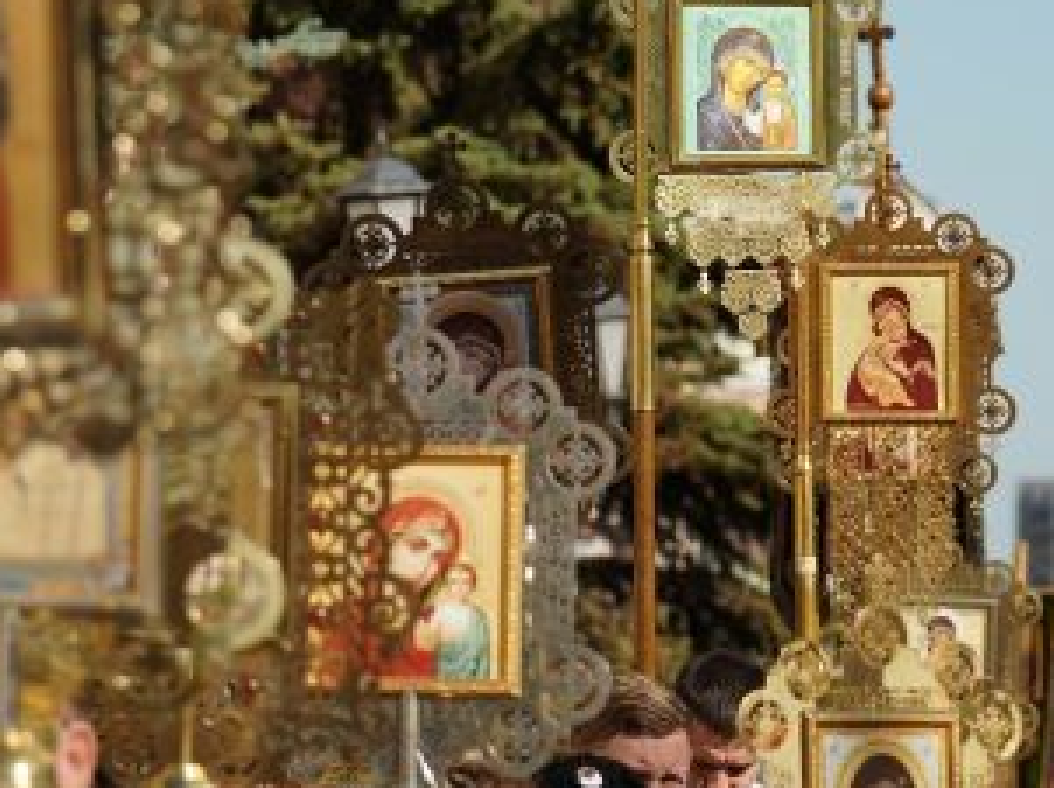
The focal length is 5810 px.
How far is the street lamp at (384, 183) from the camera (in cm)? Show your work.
Opposite edges: (397, 153), (349, 225)
True size ≈ 20.4 cm
Apparent size = sqrt((397 - 349)^2 + (225 - 153)^2) = 87 px
Distance = focal length * true size / apparent size = 5810 * 20.4 / 87 = 1362.3 cm
